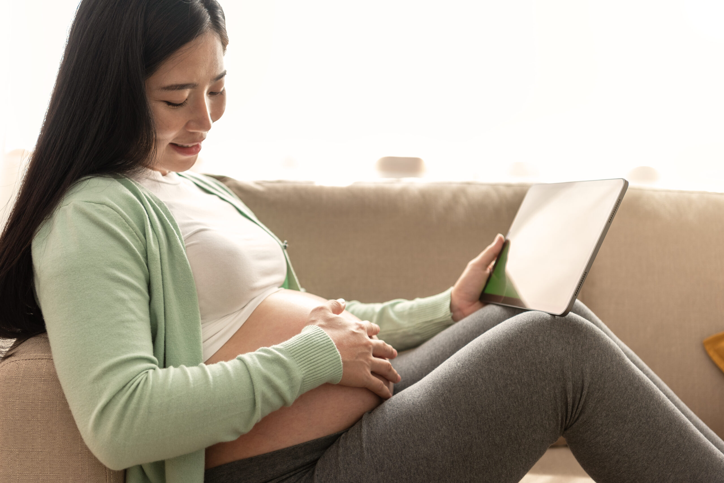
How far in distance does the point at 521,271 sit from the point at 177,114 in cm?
64

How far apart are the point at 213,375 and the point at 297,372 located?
10cm

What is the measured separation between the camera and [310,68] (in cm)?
150

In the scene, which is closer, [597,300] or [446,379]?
[446,379]

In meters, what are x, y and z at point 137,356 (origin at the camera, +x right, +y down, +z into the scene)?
(-0.26, 0.13, 0.56)

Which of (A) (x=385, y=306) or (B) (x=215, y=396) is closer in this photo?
(B) (x=215, y=396)

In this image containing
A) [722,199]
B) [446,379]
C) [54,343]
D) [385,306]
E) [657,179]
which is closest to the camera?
[54,343]

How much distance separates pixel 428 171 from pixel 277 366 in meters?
1.08

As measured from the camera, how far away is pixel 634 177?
1618mm

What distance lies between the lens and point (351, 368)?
705 mm

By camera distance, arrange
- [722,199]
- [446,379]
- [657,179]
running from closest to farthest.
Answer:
[446,379] → [722,199] → [657,179]

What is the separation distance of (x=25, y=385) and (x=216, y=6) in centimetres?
61

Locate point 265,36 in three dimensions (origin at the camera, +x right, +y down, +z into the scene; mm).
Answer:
(-289, -618, 1469)

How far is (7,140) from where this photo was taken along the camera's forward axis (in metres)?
1.37

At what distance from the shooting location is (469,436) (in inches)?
24.8

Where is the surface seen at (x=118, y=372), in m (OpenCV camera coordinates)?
(-0.27, 0.15, 0.54)

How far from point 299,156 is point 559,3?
3.10 feet

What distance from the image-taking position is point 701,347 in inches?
48.4

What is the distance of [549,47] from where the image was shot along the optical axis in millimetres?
1544

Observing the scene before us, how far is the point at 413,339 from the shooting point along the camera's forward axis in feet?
3.50

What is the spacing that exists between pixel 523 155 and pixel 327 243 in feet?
2.49

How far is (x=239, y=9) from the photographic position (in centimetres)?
145

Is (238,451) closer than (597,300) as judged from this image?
Yes
